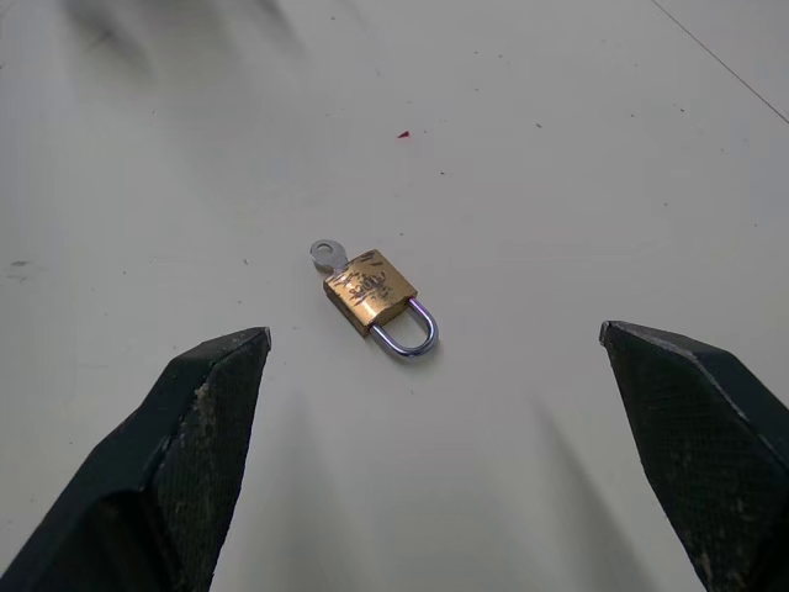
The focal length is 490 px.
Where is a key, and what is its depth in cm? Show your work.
Pixel: (327, 255)
Edge pixels: (312, 256), (347, 256)
Apparent size = 347 − 312 = 35 px
Physical size ≈ 1.3 cm
Depth = focal length × physical size ÷ apparent size = 490 × 1.3 ÷ 35 = 18.2 cm
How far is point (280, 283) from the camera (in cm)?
17.2
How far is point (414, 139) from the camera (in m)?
0.218
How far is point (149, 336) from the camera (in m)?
0.155
